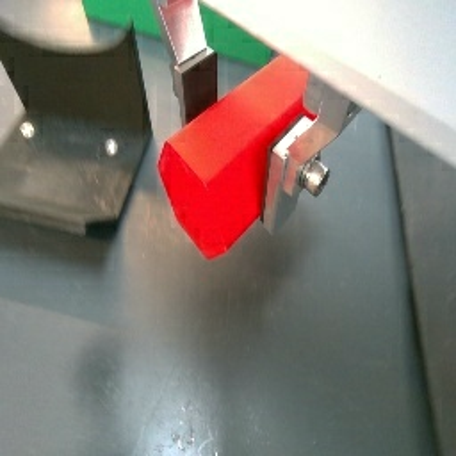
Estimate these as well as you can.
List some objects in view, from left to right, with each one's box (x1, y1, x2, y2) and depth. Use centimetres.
- black metal bracket: [0, 28, 151, 235]; 22.3 cm
- green board: [84, 0, 271, 66]; 28.9 cm

